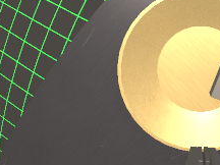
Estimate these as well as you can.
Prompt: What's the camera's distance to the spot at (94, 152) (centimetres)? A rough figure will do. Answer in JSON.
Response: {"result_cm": 26}

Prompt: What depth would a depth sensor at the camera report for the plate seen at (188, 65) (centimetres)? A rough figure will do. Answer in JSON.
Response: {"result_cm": 21}

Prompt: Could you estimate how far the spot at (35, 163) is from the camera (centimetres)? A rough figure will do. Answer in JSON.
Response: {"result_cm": 29}

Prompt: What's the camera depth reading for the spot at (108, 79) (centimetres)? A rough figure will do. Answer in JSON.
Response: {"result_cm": 24}

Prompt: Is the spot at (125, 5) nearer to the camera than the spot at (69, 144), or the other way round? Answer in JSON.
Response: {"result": "spot at (125, 5)"}

